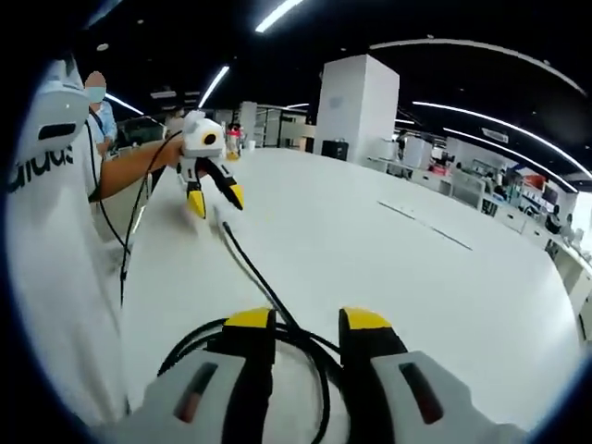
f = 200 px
1. How long would a straight line from the surface at <418, 206> to the surface at <263, 159> be? Roughly is fine. Write numbers in words.
eight hundred fifty-seven millimetres
2. depth from camera for the surface at <418, 206>
Roughly is fine. Write numbers in words.
five hundred forty-nine millimetres
3. Find the real distance, not the image one, between the surface at <451, 110> and the surface at <308, 236>. Roughly is fine. Write numbers in words.
five thousand seven hundred seventy-eight millimetres
